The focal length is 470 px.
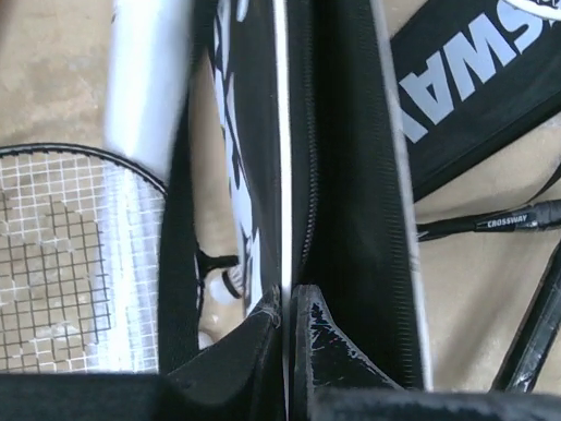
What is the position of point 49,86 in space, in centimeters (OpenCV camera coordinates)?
(-19.8, -10.7, 42.3)

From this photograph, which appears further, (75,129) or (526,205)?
(75,129)

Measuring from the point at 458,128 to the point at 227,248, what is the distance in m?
0.222

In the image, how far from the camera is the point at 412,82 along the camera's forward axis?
0.394 meters

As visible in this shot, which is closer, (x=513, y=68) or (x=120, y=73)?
(x=120, y=73)

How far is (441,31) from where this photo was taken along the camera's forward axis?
0.401 meters

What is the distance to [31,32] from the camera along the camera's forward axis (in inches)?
16.84

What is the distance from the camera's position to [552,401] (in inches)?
1.31

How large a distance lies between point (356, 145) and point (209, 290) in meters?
0.270

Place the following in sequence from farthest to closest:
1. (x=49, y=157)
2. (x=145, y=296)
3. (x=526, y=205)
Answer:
1. (x=49, y=157)
2. (x=526, y=205)
3. (x=145, y=296)

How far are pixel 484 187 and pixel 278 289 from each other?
12.75 inches

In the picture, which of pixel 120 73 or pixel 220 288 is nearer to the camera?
pixel 120 73

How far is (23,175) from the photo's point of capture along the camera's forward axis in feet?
1.365

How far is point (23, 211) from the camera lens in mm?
413

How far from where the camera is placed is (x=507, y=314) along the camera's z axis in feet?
1.267

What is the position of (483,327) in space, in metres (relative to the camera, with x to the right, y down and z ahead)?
(0.174, 0.101, 0.386)

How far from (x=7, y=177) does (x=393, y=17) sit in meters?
0.363

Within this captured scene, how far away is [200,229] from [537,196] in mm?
293

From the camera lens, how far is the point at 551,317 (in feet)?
1.077

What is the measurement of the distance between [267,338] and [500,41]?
393mm

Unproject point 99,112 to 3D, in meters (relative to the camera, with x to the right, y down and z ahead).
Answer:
(-0.155, -0.084, 0.419)

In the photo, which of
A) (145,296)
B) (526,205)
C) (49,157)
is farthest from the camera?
(49,157)

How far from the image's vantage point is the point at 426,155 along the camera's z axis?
0.389 m
